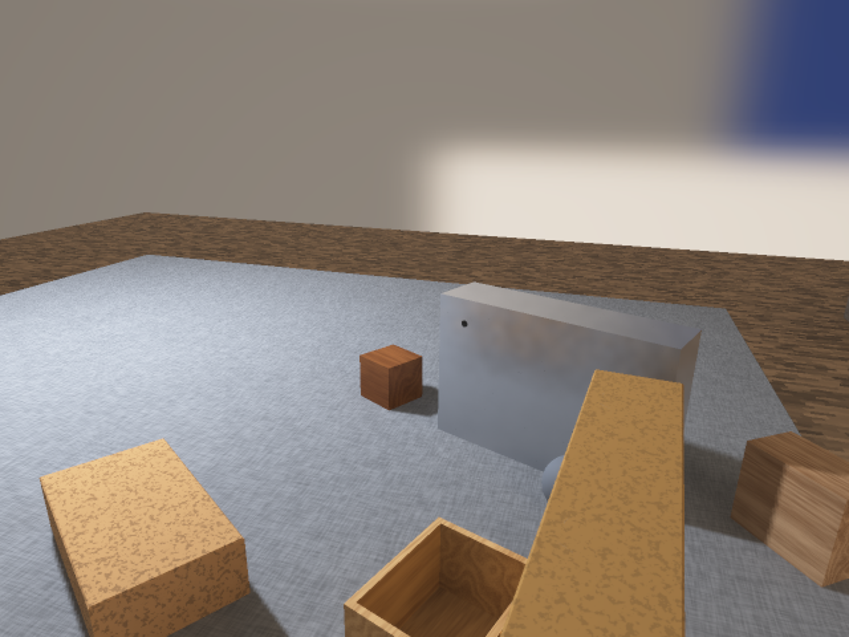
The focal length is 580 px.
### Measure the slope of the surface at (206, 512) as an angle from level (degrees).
0

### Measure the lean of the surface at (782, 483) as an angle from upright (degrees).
0

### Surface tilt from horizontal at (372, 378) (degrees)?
90

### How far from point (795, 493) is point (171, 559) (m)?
0.332

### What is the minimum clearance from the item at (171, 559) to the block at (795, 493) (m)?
0.294

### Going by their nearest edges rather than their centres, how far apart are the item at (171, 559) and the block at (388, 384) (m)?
0.179

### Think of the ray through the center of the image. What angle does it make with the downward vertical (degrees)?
71

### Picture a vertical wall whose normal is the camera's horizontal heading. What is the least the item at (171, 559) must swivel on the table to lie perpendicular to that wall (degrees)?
41

